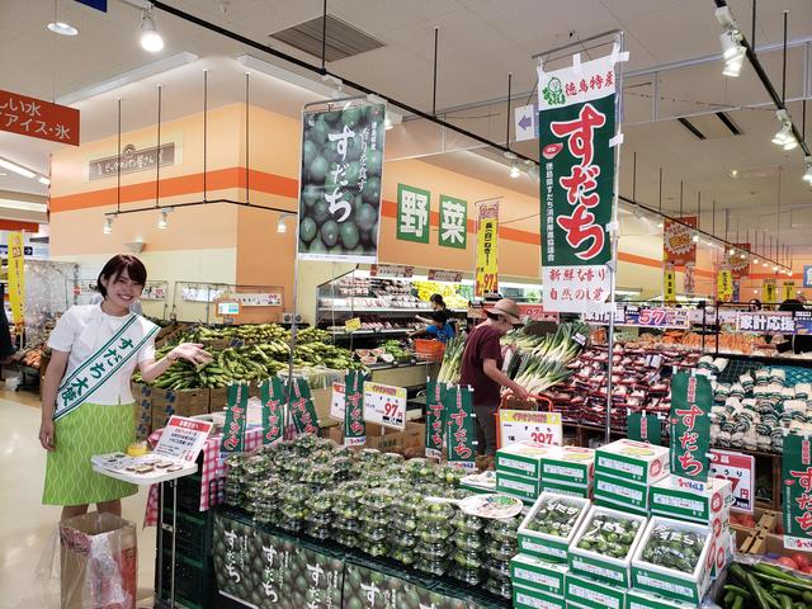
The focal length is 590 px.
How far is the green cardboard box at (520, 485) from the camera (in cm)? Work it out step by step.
Opposite edges: (496, 482), (539, 493)
True size ≈ 17.9 cm
Apparent size = √((539 - 496)² + (493 - 482)²) = 44 px
Distance from the camera = focal length × true size / apparent size = 590 × 17.9 / 44 = 240.0 cm
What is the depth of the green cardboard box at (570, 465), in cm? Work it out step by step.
Opposite edges: (540, 465), (593, 465)
True size ≈ 20.6 cm
Apparent size = 593 - 540 = 53 px
Distance from the camera = focal length × true size / apparent size = 590 × 20.6 / 53 = 229.3 cm
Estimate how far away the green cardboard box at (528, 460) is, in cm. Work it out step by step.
Opposite edges: (495, 469), (555, 446)
True size ≈ 26.0 cm
Apparent size = √((555 - 495)² + (469 - 446)²) = 64 px
Distance from the camera = focal length × true size / apparent size = 590 × 26.0 / 64 = 239.7 cm
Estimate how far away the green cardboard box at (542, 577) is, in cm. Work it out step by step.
Opposite edges: (510, 566), (565, 581)
True size ≈ 19.1 cm
Apparent size = √((565 - 510)² + (581 - 566)²) = 57 px
Distance from the camera = focal length × true size / apparent size = 590 × 19.1 / 57 = 197.7 cm
